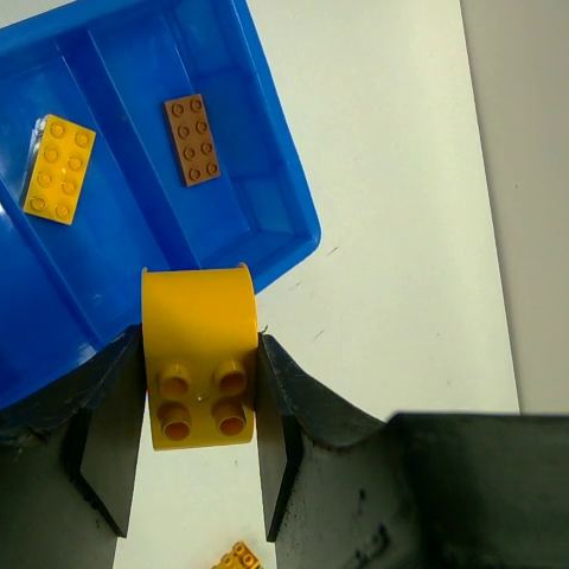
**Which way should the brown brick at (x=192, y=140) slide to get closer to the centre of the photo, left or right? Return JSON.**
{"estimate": "right"}

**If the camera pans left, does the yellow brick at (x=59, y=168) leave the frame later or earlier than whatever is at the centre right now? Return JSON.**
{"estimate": "later"}

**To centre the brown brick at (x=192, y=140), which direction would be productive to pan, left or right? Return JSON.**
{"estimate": "left"}

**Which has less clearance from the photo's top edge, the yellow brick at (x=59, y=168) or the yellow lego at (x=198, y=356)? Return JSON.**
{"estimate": "the yellow brick"}

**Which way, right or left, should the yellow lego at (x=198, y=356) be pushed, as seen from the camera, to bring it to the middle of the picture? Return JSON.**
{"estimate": "right"}

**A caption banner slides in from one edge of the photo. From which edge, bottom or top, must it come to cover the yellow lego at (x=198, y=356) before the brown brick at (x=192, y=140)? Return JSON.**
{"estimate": "bottom"}

